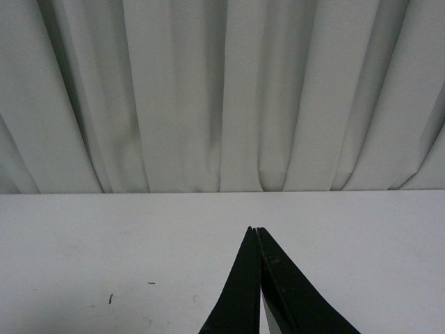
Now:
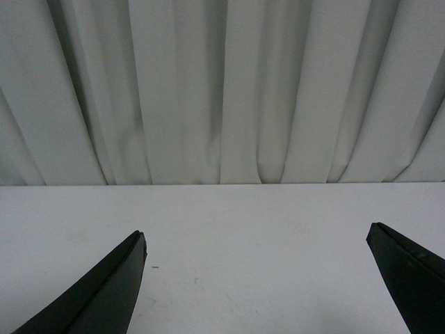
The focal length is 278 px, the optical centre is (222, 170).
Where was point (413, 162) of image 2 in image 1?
[421, 169]
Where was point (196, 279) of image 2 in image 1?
[194, 296]
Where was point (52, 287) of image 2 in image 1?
[42, 305]
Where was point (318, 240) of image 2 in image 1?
[323, 253]
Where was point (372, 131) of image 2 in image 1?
[378, 138]
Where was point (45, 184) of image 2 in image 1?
[39, 192]
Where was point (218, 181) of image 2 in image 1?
[218, 189]
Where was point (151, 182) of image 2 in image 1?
[148, 190]
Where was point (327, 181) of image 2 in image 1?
[330, 189]
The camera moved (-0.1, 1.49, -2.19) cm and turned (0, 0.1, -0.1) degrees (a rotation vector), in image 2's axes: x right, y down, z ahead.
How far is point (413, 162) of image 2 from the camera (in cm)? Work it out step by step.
Match in image 1: (421, 169)
Lens distortion: small
Corrected for the turn = (421, 169) rotated by (0, -0.1, 0.1) degrees = (420, 169)
Parallax in x = 420 - 413 = 7 px, too small to triangulate
Estimated depth ≈ 56.8 cm
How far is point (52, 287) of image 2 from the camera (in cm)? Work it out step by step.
Match in image 1: (42, 305)
Lens distortion: small
Corrected for the turn = (42, 305) rotated by (0, -0.1, 0.1) degrees = (41, 305)
Parallax in y = 305 - 287 = 18 px
Pixels from centre = 305 - 170 = 135 px
Depth = (focal length × move down - pixels from centre × move ahead) / parallax = (278 × 1.49 - 135 × (-2.19)) / 18 = (414.22 - (-295.65)) / 18 = 709.87 / 18 = 39.4 cm
